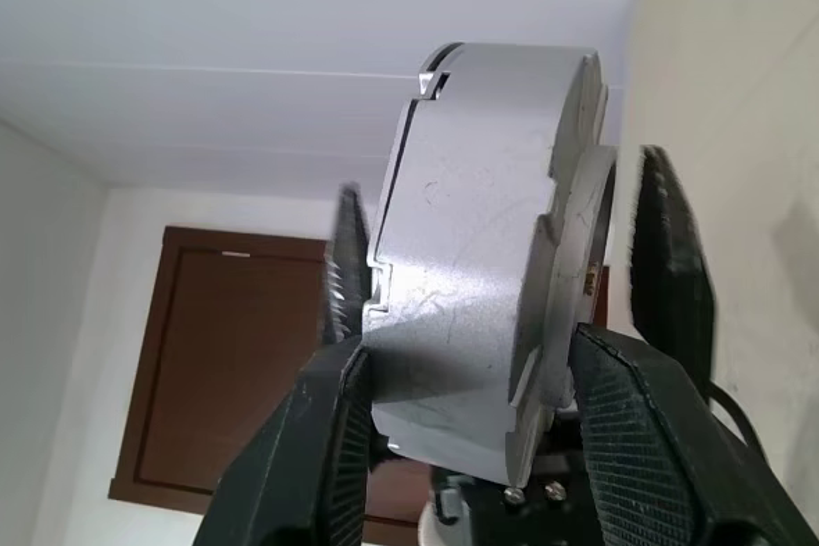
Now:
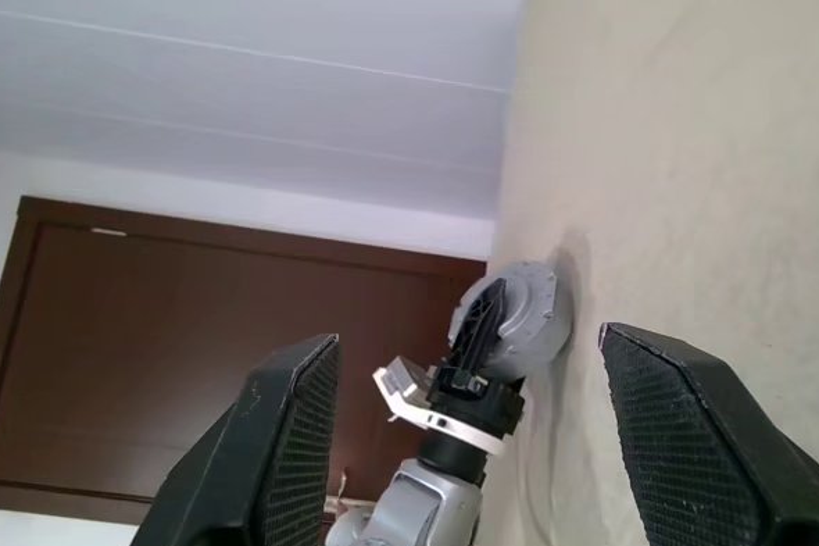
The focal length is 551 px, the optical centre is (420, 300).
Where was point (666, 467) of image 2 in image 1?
on the gripper
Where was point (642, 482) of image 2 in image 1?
on the gripper
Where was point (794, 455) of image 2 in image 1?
on the gripper
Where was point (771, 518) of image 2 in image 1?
on the gripper
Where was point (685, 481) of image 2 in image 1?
on the gripper
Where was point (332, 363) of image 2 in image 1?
on the gripper
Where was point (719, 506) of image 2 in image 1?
on the gripper
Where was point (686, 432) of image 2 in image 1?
on the gripper
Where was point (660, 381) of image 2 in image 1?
on the gripper
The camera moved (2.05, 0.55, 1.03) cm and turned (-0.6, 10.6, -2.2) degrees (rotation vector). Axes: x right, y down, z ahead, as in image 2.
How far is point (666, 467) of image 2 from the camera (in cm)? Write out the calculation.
In image 1: it moves with the camera, so can't triangulate
Depth ~ 8.0 cm
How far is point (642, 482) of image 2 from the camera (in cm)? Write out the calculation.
In image 1: it moves with the camera, so can't triangulate
Depth ~ 8.9 cm
